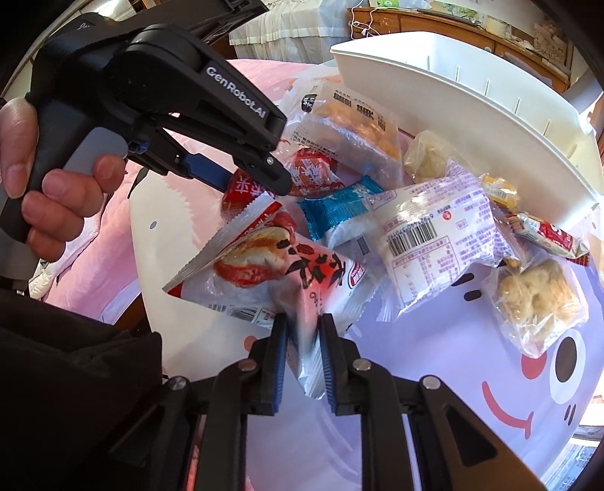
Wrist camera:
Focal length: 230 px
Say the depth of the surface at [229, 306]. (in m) 0.112 meters
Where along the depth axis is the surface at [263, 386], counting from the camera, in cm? 6.7 centimeters
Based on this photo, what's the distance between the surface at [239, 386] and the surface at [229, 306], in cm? 5.3 centimeters
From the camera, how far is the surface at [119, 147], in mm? 70 millimeters
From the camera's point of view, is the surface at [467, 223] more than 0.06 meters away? yes
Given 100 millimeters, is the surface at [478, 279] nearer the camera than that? no
